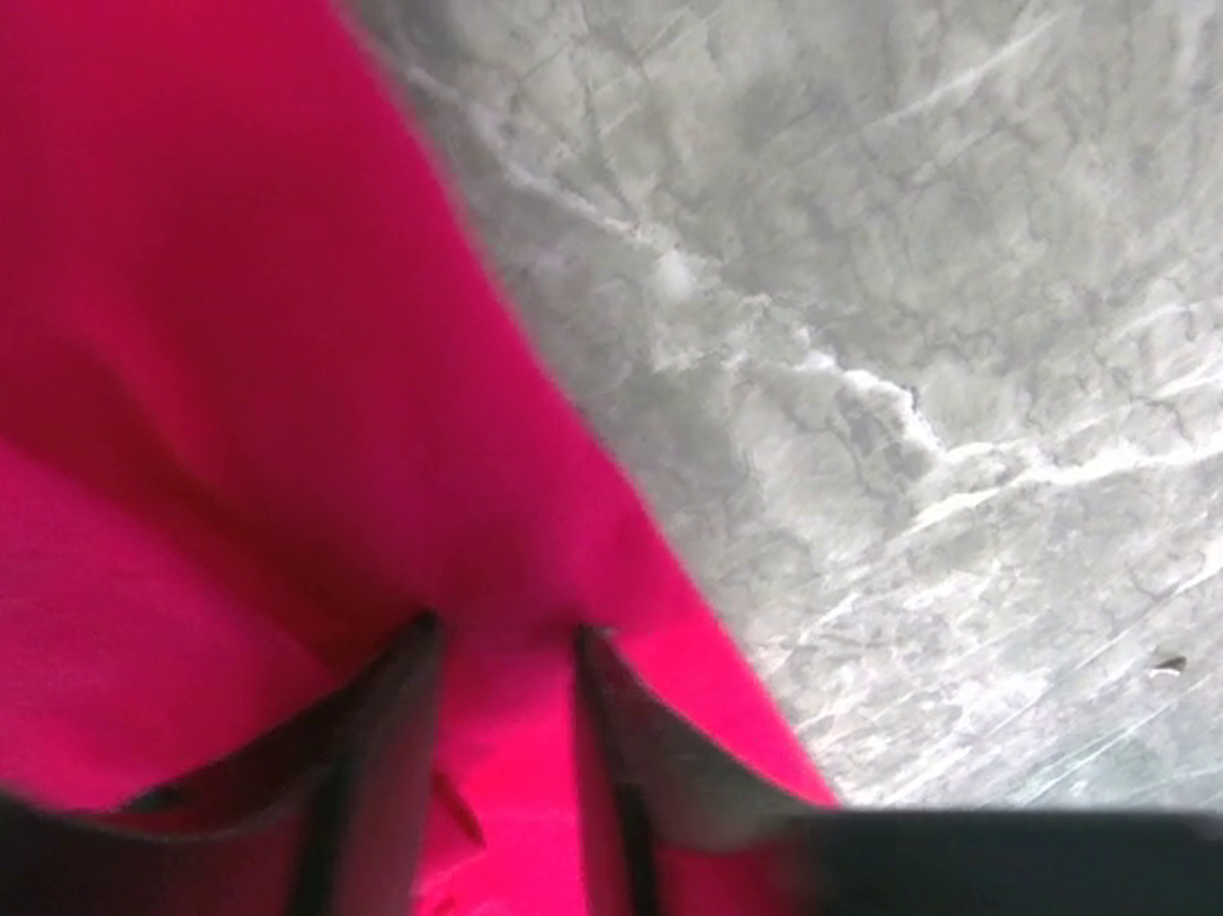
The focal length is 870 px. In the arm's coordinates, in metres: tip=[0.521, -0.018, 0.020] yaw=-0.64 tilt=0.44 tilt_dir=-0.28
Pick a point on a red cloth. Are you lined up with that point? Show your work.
Red cloth: at (192, 405)
Going straight down, the gripper lands at: (489, 612)
Offset right in the picture ≈ -0.038 m
Offset up in the picture ≈ 0.049 m
Picture right, in the arm's axes = (cos(yaw), sin(yaw)) = (cos(-0.64), sin(-0.64)) = (0.802, -0.597)
Picture up, in the arm's axes = (-sin(yaw), cos(yaw)) = (0.597, 0.802)
Move = offset right × picture right + offset up × picture up = -0.038 × (0.802, -0.597) + 0.049 × (0.597, 0.802) = (-0.001, 0.062) m
New position = tip + move = (0.521, -0.018) + (-0.001, 0.062) = (0.520, 0.044) m
Length of the move = √((-0.001)² + 0.062²) = 0.062 m
Lined up (within 0.02 m)? 0.062 ≥ 0.02, so no
